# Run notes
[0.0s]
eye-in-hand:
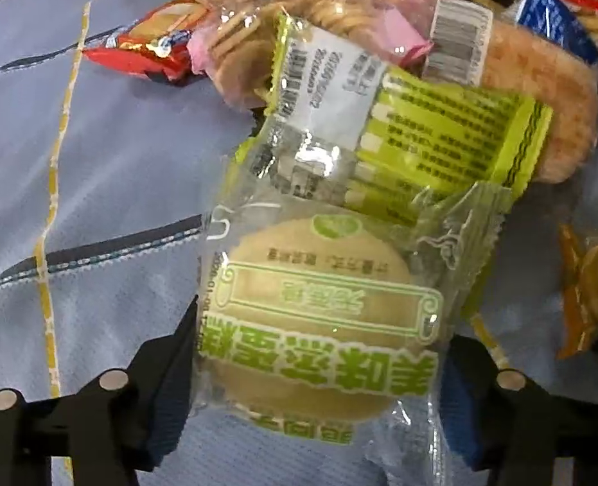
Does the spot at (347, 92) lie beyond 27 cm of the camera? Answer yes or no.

no

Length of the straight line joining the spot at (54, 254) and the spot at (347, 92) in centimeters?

~12.8 cm

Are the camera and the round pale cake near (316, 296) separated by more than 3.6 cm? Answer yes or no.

yes

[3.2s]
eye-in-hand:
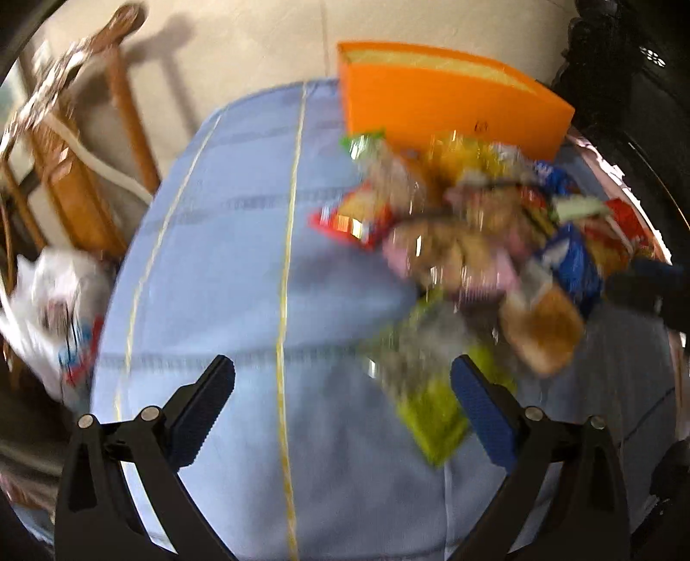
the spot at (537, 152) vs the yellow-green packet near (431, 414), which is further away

the spot at (537, 152)

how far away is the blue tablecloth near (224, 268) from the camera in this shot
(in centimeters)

~22.1 cm

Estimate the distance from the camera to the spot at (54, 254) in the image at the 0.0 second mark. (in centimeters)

~13.9 cm

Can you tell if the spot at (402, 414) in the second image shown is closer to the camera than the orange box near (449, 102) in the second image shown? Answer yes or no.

yes

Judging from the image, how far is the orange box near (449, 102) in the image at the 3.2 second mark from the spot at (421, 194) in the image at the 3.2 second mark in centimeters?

~14.8 cm

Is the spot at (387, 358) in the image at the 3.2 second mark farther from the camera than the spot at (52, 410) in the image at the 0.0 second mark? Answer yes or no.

yes

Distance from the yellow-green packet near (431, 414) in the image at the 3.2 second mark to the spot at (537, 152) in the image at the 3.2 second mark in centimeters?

~38.4 cm

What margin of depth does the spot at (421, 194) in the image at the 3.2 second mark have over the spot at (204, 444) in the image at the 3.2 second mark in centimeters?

~5.1 cm

